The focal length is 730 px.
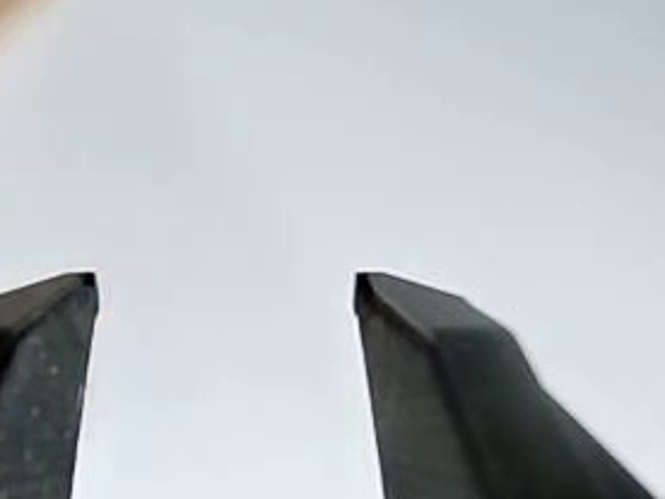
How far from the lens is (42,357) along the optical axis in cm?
7.6

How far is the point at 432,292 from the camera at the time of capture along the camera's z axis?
0.092 m

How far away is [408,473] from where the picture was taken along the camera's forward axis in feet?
0.264

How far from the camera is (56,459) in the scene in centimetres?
8.2

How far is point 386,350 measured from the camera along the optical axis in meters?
0.088

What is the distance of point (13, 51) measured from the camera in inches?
6.36

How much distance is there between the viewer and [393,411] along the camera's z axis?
0.086 metres
